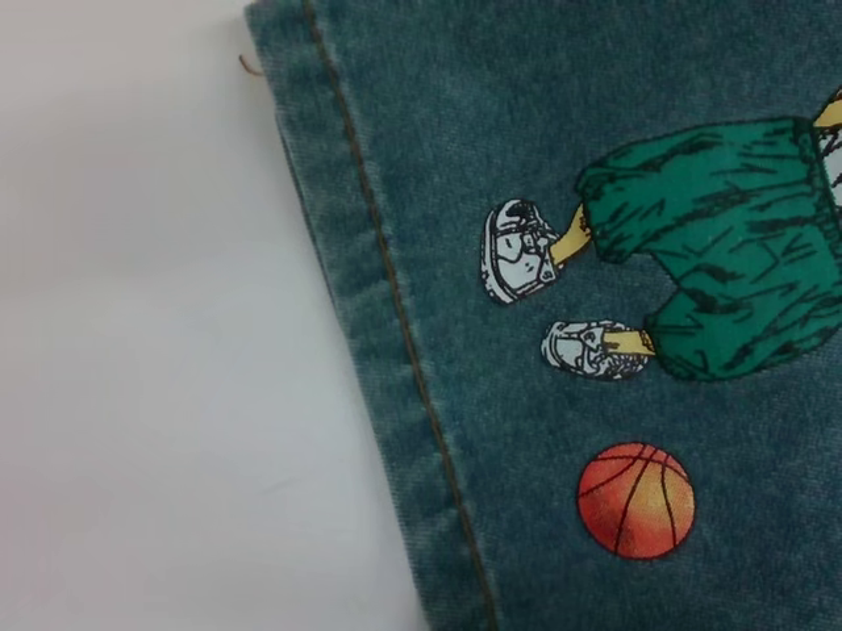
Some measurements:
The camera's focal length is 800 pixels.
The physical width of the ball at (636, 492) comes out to 27 mm.
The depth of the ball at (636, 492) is 195 mm.
